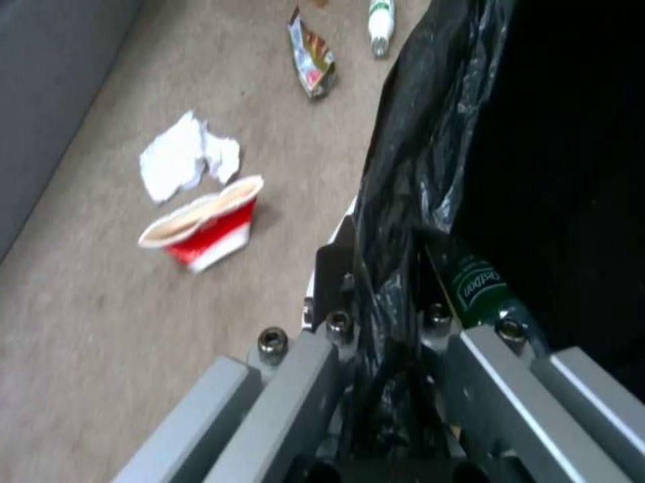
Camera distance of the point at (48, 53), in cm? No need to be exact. Roughly 56 centimetres.
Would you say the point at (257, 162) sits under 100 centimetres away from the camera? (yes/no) Yes
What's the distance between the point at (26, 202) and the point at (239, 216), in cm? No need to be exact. It comes to 38 centimetres.
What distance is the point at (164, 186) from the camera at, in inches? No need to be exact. It's about 21 inches away.
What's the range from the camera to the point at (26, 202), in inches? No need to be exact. Close to 21 inches.
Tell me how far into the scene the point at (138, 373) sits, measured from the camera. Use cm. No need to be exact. That's 40 centimetres.
